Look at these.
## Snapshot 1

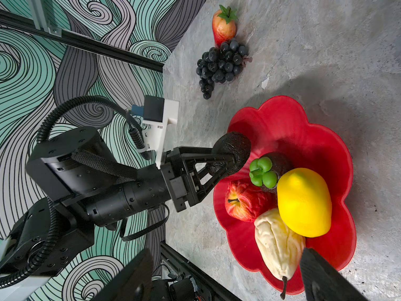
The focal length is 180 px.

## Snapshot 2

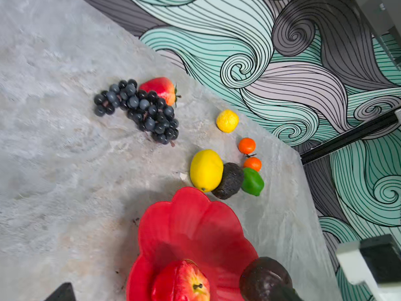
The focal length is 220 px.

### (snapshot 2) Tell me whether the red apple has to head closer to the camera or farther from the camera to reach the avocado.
farther

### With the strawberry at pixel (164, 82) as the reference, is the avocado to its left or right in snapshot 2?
right

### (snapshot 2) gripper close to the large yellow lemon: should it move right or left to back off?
left

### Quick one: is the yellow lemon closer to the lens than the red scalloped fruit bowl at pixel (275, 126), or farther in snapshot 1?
closer

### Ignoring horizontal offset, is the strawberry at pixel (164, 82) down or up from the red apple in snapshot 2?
up

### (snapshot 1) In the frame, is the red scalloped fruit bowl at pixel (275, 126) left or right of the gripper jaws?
right

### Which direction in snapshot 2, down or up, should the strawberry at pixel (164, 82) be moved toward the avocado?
down

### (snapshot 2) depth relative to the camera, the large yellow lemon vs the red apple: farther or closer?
farther

